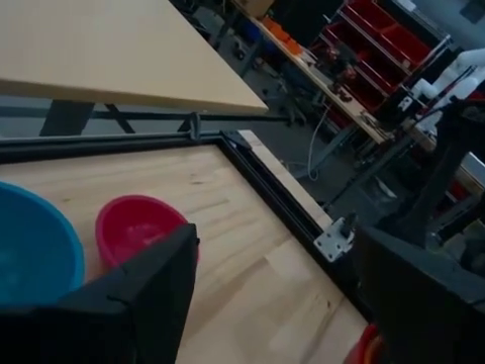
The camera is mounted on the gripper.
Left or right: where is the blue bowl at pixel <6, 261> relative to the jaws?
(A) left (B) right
(A) left
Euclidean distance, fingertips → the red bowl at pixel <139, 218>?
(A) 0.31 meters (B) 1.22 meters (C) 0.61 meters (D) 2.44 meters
(A) 0.31 meters
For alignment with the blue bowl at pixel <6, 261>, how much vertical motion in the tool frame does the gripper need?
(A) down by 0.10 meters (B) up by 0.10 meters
(A) down by 0.10 meters
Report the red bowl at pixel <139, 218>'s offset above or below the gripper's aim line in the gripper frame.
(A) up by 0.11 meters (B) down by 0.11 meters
(B) down by 0.11 meters
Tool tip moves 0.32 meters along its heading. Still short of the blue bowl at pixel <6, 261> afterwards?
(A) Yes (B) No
(B) No
